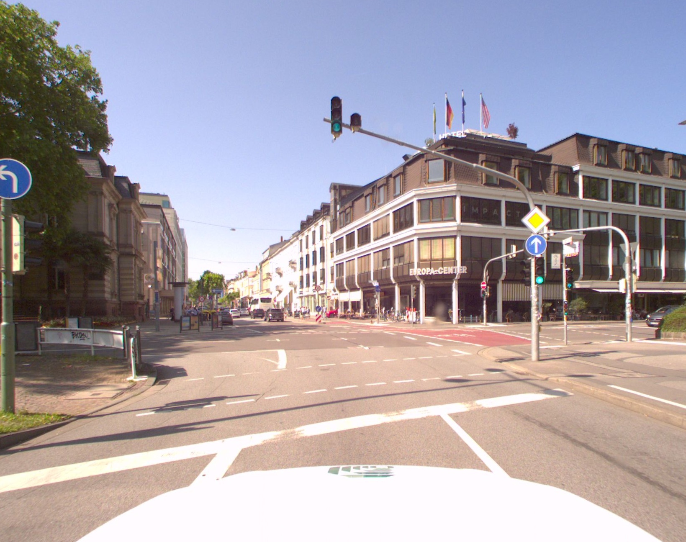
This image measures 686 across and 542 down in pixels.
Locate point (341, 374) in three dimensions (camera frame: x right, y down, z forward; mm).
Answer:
(-14, 2421, 9403)

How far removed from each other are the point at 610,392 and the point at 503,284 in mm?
30442

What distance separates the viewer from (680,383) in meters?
7.33

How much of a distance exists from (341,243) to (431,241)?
20.8 meters

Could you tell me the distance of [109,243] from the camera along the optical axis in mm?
37136

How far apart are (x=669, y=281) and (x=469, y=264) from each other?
77.3ft

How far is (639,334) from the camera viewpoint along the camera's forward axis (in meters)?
20.6

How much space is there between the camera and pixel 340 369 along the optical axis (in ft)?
33.7

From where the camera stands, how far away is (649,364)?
32.4 feet

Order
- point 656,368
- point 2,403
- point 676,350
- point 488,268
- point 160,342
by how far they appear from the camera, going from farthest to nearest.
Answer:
point 488,268 → point 160,342 → point 676,350 → point 656,368 → point 2,403

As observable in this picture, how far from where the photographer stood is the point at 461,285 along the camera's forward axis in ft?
122

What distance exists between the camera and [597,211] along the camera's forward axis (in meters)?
39.6

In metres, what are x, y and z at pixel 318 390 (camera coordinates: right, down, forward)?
(-0.46, 2.29, 7.72)

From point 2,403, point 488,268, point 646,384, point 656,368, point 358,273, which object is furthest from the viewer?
point 358,273

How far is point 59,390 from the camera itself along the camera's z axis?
8.20 meters

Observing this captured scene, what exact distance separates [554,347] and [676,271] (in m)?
39.1

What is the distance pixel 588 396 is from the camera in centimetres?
686

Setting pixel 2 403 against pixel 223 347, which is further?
pixel 223 347

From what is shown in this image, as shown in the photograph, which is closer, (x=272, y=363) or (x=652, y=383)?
(x=652, y=383)

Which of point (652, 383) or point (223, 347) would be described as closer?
point (652, 383)

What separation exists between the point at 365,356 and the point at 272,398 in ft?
19.1

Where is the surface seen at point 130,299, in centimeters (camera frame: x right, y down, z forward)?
(-2060, 282, 4011)

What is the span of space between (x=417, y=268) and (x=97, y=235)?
2649cm
